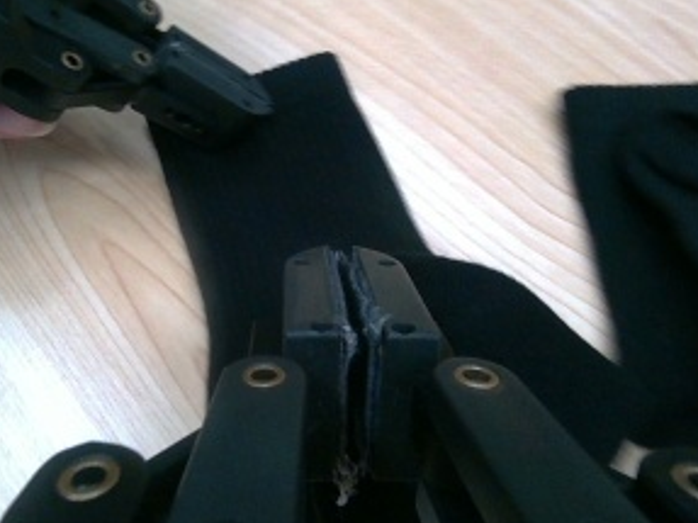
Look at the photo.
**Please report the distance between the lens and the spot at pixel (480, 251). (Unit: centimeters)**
I'd estimate 17.9 centimeters.

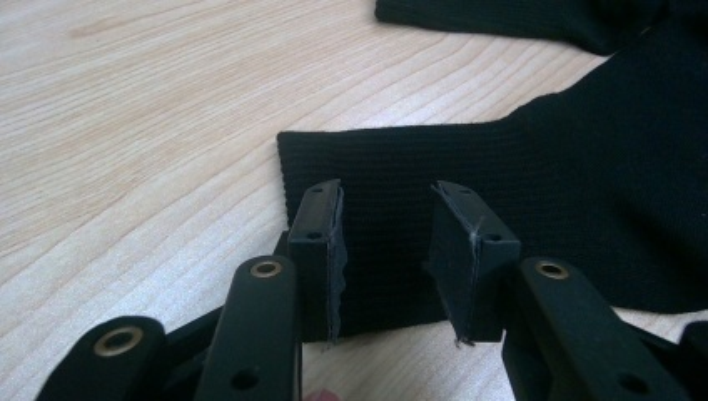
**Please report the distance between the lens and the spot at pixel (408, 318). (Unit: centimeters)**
I'd estimate 11.1 centimeters.

